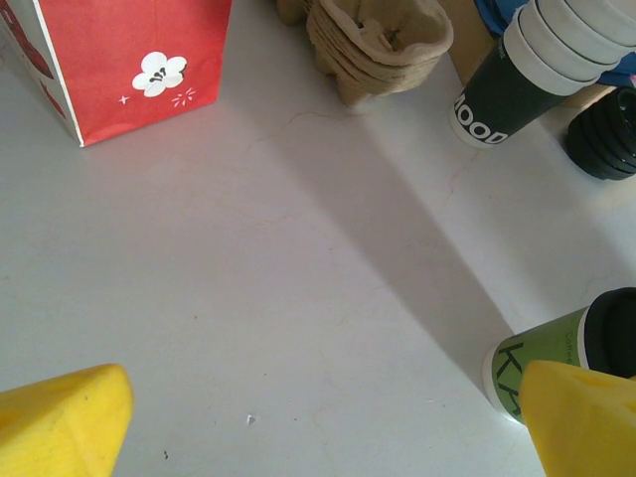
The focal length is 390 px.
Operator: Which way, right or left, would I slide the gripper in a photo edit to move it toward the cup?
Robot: Right
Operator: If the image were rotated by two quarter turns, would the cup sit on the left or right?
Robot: Left
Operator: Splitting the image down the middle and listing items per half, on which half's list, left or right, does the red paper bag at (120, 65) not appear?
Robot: Right
